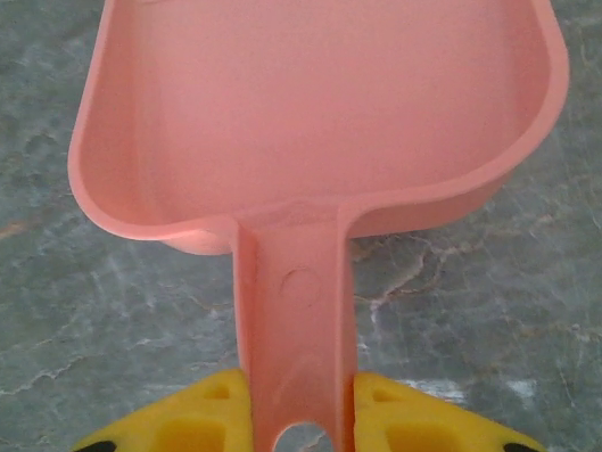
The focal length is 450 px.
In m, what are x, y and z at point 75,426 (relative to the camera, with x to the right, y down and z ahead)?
(-0.126, 0.112, 0.249)

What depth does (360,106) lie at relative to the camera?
0.484 ft

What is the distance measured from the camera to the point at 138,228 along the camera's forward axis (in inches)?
4.45

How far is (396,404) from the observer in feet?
0.24

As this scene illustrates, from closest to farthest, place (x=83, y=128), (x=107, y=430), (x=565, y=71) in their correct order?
1. (x=107, y=430)
2. (x=565, y=71)
3. (x=83, y=128)

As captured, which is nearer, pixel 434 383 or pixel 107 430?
pixel 107 430

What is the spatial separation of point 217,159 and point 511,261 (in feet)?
0.45

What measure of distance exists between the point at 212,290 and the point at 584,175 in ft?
0.59

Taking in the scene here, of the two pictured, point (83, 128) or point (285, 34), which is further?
point (285, 34)

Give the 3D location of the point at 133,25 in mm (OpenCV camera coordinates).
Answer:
(-64, -77, 170)

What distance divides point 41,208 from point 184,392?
8.34 inches

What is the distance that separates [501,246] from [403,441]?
148 millimetres

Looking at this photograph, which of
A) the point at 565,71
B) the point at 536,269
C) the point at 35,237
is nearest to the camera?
the point at 565,71

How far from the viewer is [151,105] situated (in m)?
0.16

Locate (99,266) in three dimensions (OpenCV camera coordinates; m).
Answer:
(-0.109, 0.022, 0.241)

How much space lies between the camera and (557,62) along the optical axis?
0.10 metres

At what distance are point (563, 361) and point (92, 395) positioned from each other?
0.24 meters

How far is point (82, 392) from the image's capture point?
24.7 cm

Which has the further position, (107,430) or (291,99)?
(291,99)

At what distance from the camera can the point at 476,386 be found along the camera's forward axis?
0.20 meters

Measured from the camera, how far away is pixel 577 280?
7.53 inches

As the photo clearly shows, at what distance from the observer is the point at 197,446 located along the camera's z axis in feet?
0.24

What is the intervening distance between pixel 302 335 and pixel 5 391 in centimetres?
24.6
